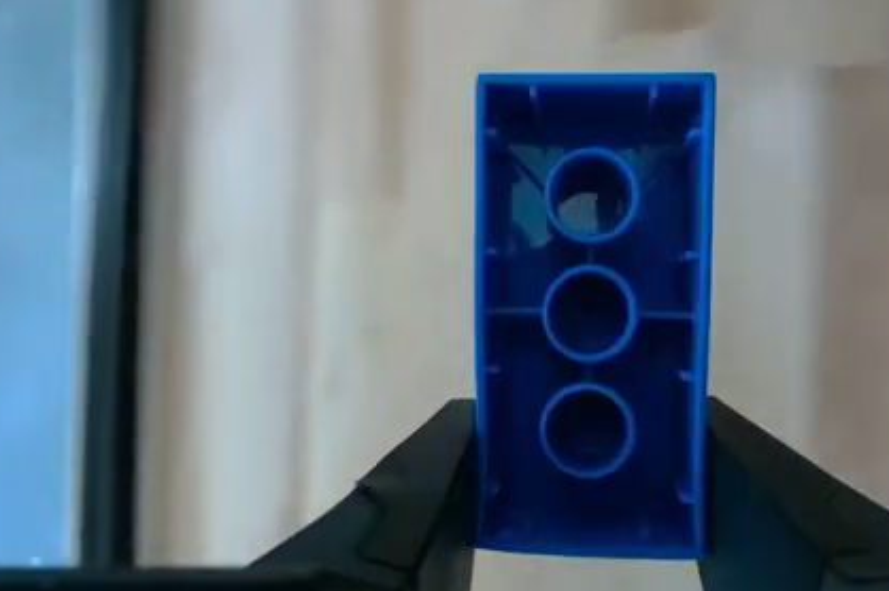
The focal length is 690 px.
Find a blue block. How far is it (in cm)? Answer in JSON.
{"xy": [585, 504], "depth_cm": 9.6}
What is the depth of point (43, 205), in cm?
36.9
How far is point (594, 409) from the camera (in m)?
0.098
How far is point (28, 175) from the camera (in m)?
0.373
